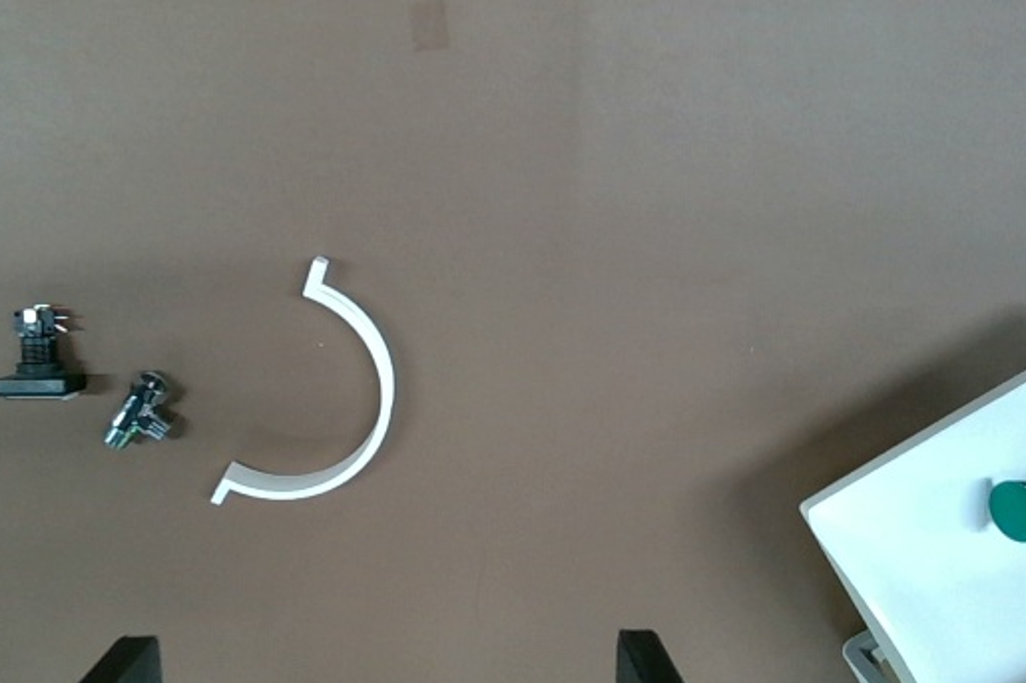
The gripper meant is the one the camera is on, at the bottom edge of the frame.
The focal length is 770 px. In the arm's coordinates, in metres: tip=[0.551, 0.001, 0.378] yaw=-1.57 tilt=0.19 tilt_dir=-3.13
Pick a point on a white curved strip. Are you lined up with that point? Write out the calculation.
White curved strip: at (248, 480)
Going straight down, the gripper lands at: (425, 293)
Offset right in the image ~ -0.133 m
Offset up in the image ~ -0.134 m
Image right, in the arm's axes = (cos(yaw), sin(yaw)) = (cos(-1.57), sin(-1.57)) = (0.001, -1.000)
Image up, in the arm's axes = (-sin(yaw), cos(yaw)) = (1.000, 0.001)
Move = offset right * image right + offset up * image up = -0.133 * (0.001, -1.000) + (-0.134) * (1.000, 0.001) = (-0.134, 0.133) m
Target = tip + move = (0.551, 0.001) + (-0.134, 0.133) = (0.417, 0.134) m
Length of the move = sqrt((-0.134)**2 + 0.133**2) = 0.189 m
Lined up (within 0.02 m)? 0.189 >= 0.02, so no
